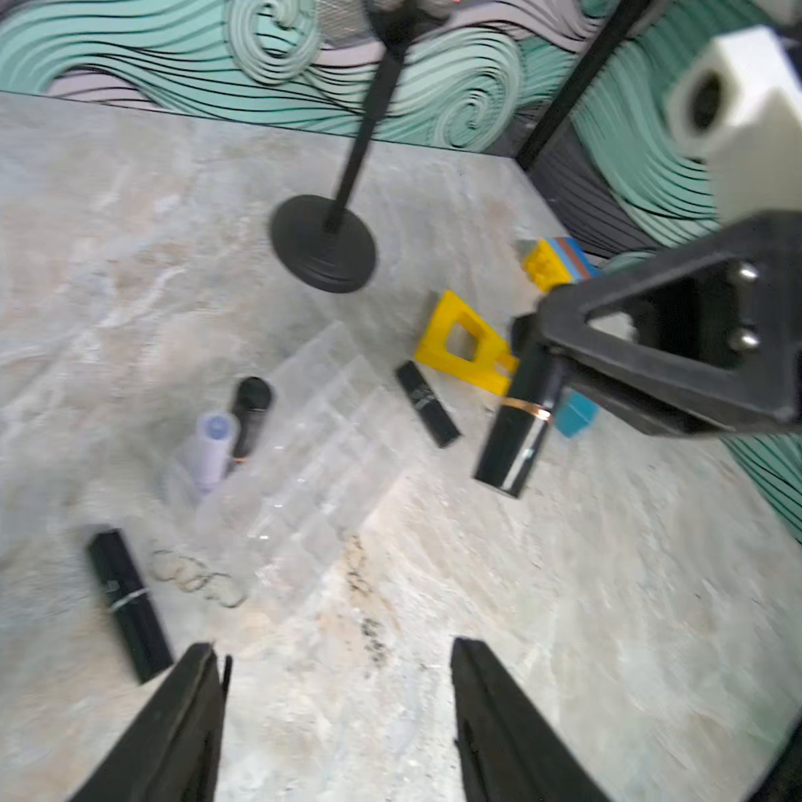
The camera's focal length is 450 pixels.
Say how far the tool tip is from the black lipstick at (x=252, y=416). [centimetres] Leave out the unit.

14.4

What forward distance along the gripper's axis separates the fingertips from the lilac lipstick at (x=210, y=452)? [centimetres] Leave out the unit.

11.4

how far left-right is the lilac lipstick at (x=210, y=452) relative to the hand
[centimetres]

left by 5.8

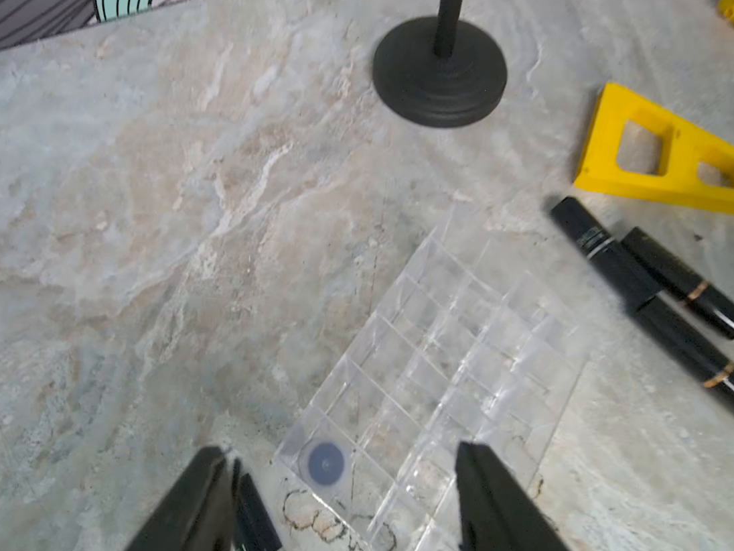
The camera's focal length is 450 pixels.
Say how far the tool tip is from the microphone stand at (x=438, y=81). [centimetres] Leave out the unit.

31.1

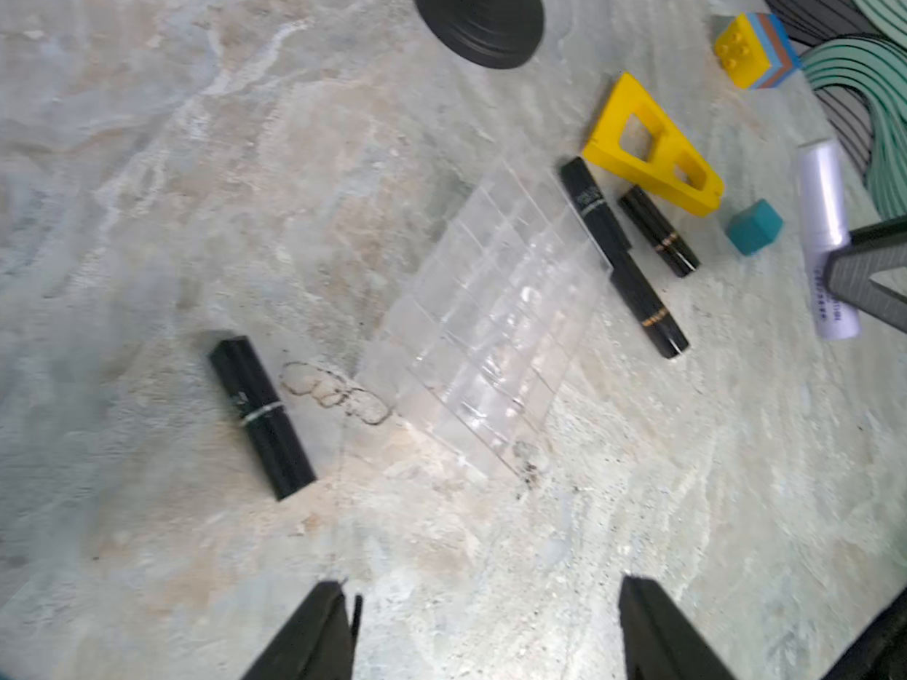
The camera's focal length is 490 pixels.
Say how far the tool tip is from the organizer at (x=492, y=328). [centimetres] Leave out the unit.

22.0

